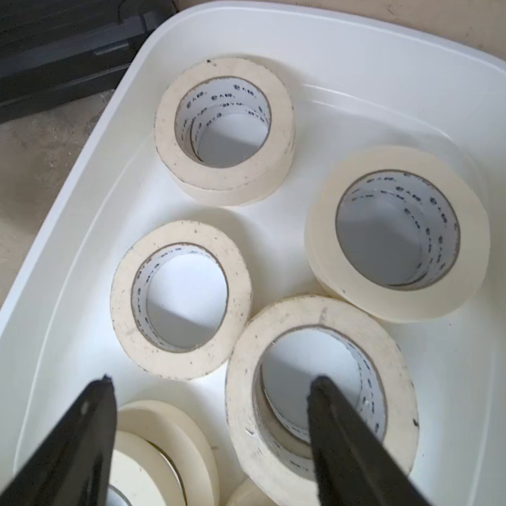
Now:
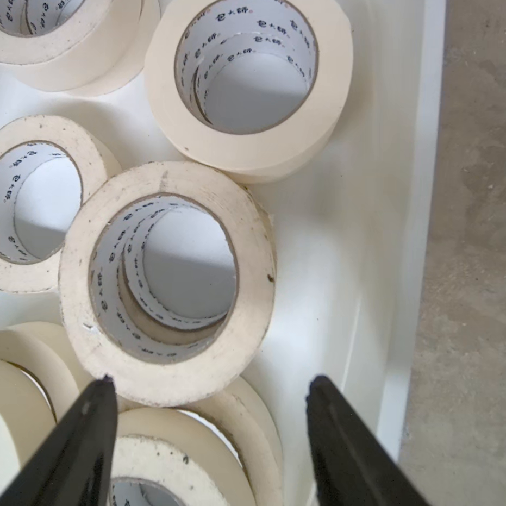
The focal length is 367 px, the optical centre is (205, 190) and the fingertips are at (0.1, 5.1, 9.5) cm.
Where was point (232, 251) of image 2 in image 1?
[380, 388]
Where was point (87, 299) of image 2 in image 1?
[250, 407]
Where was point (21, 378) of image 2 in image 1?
[161, 460]
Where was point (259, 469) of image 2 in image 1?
out of view
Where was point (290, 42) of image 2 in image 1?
[421, 207]
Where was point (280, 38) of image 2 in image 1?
[411, 201]
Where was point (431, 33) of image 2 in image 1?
out of view
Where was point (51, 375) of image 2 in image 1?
[186, 461]
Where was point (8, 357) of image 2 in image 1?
[147, 437]
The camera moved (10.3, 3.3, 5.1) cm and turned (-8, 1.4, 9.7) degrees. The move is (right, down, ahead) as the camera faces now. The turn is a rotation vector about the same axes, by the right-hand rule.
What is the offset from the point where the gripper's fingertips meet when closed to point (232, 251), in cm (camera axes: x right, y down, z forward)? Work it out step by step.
In image 1: (380, 388)
Lens distortion: small
Corrected for the turn = (380, 388) rotated by (8, -1.4, -9.7) degrees = (384, 296)
Disparity in x = 384 - 232 = 152 px
Pixels from centre = 384 - 205 = 179 px
Depth = (focal length × move right - pixels from centre × move ahead) / disparity = (367 × 10.3 - 179 × 5.1) / 152 = (3780.1 - 912.9) / 152 = 2867.2 / 152 = 18.9 cm
Right of the camera ≈ 1.3 cm
Down from the camera ≈ 2.9 cm
From the fingertips = (right, down, depth) - fingertips = (1.3, 2.9, 18.9) - (0.1, 5.1, 9.5) = (1.2, -2.2, 9.4) cm
Is that point where the fingertips would close? no
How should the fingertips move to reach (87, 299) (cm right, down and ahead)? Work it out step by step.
In image 1: (250, 407)
Lens distortion: small
Corrected for the turn = (250, 407) rotated by (8, -1.4, -9.7) degrees = (268, 333)
Disparity in x = 268 - 87 = 181 px
Pixels from centre = 268 - 205 = 63 px
Depth = (focal length × move right - pixels from centre × move ahead) / disparity = (367 × 10.3 - 63 × 5.1) / 181 = (3780.1 - 321.3) / 181 = 3458.8 / 181 = 19.1 cm
Right of the camera ≈ -6.2 cm
Down from the camera ≈ 5.3 cm
From the fingertips = (right, down, depth) - fingertips = (-6.2, 5.3, 19.1) - (0.1, 5.1, 9.5) = (-6.3, 0.2, 9.6) cm
Is that point where the fingertips would close? no
